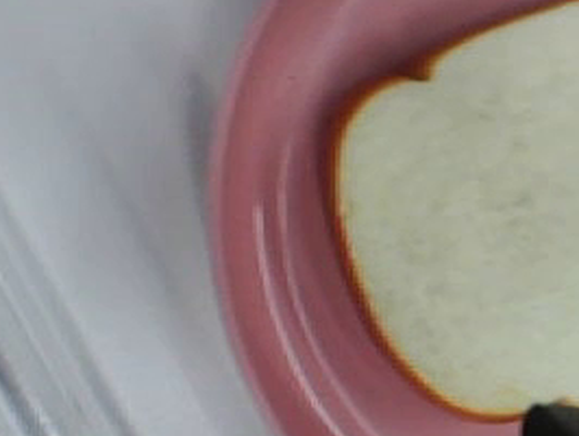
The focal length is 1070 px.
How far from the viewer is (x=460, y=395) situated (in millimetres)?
277

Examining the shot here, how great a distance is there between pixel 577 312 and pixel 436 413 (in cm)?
4.8

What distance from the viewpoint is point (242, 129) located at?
0.917 feet

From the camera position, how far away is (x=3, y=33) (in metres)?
0.296

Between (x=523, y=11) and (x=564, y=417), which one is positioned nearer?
(x=564, y=417)

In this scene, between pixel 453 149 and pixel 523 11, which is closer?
pixel 453 149

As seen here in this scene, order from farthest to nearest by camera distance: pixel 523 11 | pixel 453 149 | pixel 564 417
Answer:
pixel 523 11, pixel 453 149, pixel 564 417

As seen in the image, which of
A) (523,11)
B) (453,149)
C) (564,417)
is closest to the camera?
(564,417)

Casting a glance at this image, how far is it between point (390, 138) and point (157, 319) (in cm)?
8.3

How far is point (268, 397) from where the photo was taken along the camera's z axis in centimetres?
27.7

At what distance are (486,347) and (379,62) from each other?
0.081 m

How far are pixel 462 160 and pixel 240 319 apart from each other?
6.9 cm

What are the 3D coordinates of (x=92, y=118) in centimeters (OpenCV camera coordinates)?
(-5.5, -2.8, 29.7)

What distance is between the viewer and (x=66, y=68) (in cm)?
29.7

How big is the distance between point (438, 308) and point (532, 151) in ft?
0.150

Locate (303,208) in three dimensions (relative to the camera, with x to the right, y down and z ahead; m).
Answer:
(0.004, -0.003, 0.292)

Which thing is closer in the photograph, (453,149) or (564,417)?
(564,417)

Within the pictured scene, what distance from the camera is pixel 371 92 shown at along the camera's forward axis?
27.7cm

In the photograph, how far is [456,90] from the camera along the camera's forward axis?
0.273 meters

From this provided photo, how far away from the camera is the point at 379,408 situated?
0.295 m

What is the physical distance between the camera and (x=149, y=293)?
0.299 metres

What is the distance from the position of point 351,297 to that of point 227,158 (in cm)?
5.2

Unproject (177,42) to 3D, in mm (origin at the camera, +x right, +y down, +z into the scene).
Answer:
(-31, -49, 298)
